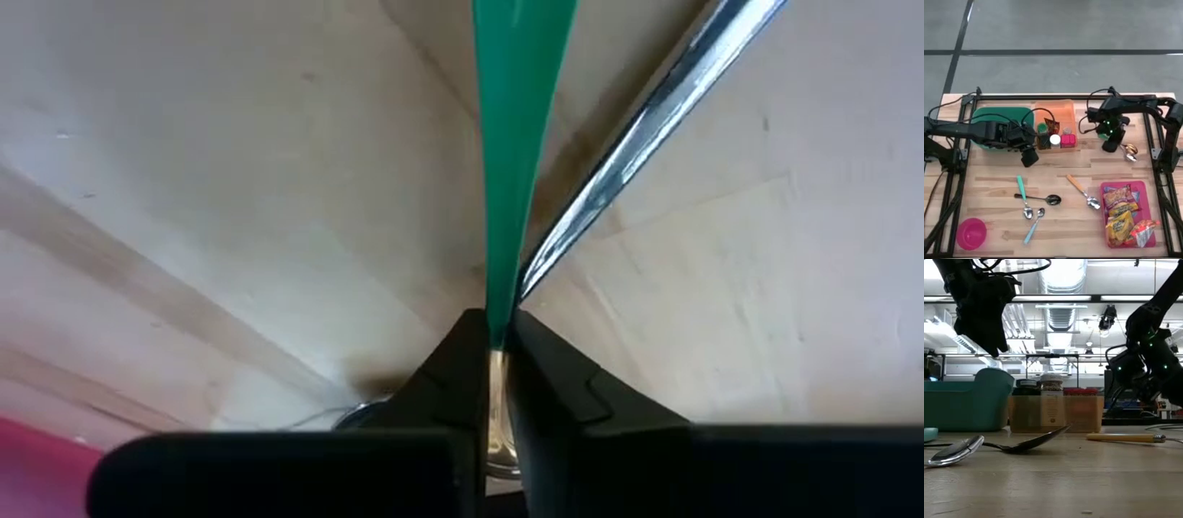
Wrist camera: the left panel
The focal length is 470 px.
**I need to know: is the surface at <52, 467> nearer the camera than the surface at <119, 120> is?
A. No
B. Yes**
A.

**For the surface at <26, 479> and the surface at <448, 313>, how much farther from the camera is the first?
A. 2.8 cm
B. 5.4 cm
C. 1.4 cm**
B.

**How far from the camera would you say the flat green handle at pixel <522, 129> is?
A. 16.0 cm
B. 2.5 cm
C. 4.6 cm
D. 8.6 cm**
D.

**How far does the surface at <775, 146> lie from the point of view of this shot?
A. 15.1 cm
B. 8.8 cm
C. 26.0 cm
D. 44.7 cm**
B.

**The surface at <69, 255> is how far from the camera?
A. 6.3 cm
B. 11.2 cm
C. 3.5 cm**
B.

